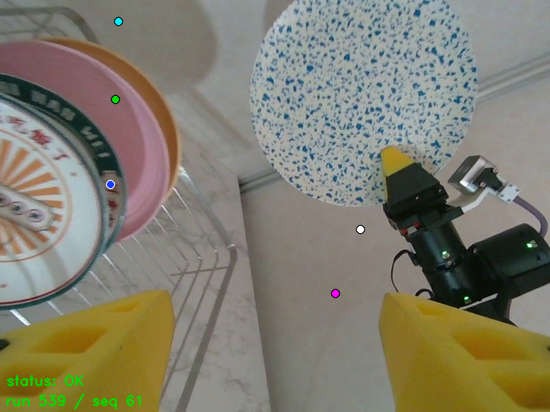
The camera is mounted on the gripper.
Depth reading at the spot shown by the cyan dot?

about 494 millimeters

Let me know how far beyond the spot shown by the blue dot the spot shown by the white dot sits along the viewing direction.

about 516 millimeters

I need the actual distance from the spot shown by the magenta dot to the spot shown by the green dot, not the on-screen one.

about 632 millimeters

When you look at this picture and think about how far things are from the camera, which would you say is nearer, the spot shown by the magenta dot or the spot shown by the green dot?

the spot shown by the green dot

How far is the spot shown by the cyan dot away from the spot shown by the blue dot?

about 342 millimeters

